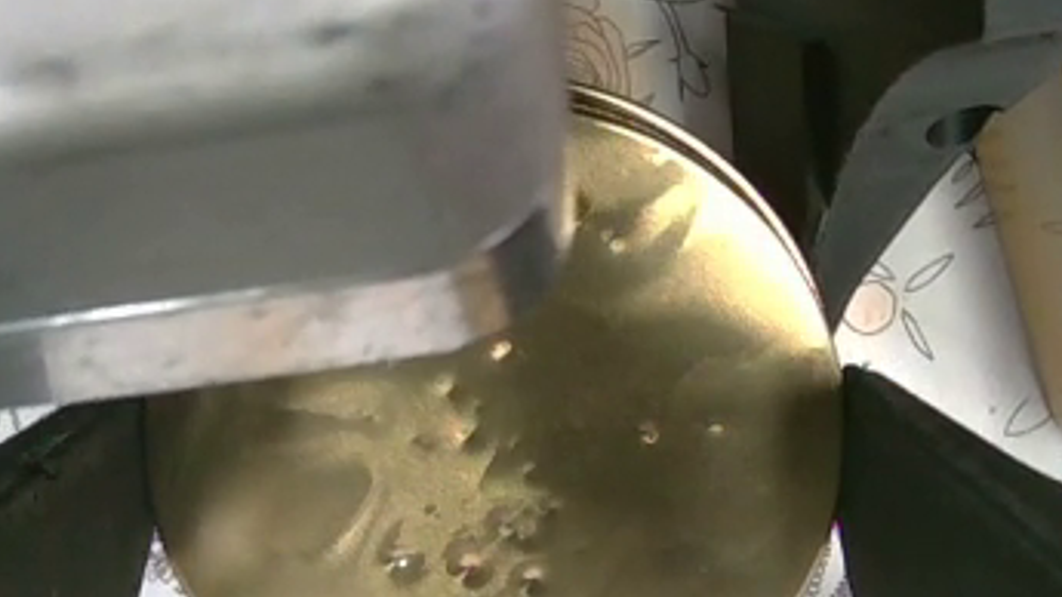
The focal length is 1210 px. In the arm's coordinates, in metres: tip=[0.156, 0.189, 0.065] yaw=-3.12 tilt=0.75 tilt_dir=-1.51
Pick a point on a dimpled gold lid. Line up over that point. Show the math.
Dimpled gold lid: pixel (500, 555)
Spot straight below the gripper: (500, 403)
Gap right in the image ≈ 0.001 m
Gap up in the image ≈ -0.015 m
Image right, in the arm's axes = (cos(yaw), sin(yaw)) = (cos(-3.12), sin(-3.12)) = (-1.000, -0.022)
Image up, in the arm's axes = (-sin(yaw), cos(yaw)) = (0.022, -1.000)
Move = gap right × image right + gap up × image up = 0.001 × (-1.000, -0.022) + (-0.015) × (0.022, -1.000) = (-0.001, 0.015) m
Target = tip + move = (0.156, 0.189) + (-0.001, 0.015) = (0.155, 0.204) m
Distance to move = √((-0.001)² + 0.015²) = 0.015 m
Already lined up (within 0.02 m)? 0.015 < 0.02, so yes
